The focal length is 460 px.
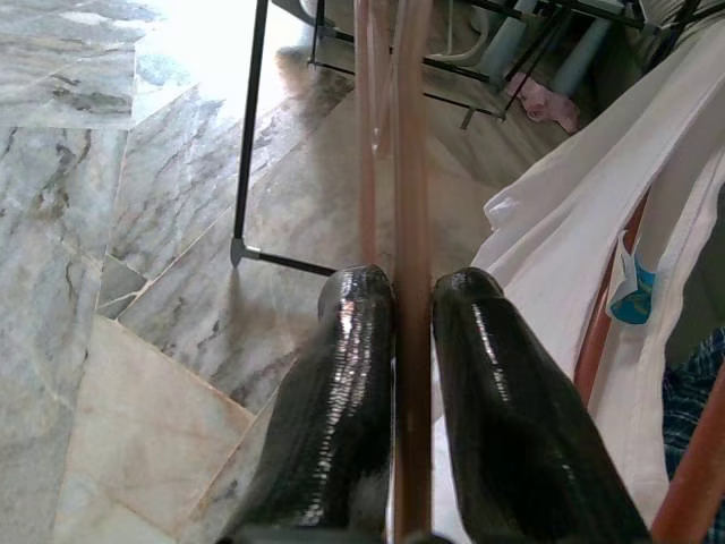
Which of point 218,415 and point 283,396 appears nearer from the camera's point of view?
point 283,396

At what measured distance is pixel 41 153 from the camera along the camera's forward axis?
957 mm

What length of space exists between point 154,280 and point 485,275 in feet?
2.933

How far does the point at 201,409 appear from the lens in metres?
0.782

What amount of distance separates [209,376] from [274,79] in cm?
79.2

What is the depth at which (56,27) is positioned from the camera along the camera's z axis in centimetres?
113.9

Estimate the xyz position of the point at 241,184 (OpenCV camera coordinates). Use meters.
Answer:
(-0.210, -0.148, 0.808)

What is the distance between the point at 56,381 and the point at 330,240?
0.552 metres

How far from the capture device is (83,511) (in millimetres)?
680

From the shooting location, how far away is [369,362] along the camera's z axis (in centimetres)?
6.7

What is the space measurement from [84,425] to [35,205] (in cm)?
45.1

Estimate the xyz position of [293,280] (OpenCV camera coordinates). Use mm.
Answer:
(-136, 23, 933)

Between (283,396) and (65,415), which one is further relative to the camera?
(65,415)

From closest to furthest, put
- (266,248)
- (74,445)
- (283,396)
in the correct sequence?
(283,396) < (74,445) < (266,248)

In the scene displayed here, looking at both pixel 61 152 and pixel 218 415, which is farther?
pixel 61 152

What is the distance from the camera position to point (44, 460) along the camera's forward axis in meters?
0.701

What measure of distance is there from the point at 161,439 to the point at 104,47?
965mm

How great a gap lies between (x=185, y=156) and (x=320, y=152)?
1.005ft

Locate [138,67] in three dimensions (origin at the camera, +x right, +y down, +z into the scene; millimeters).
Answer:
(-548, -496, 1131)

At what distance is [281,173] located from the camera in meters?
1.063

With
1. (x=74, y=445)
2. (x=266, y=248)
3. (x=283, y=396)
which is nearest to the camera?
(x=283, y=396)

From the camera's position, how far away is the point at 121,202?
94.3cm

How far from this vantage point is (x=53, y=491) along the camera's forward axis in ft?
2.248
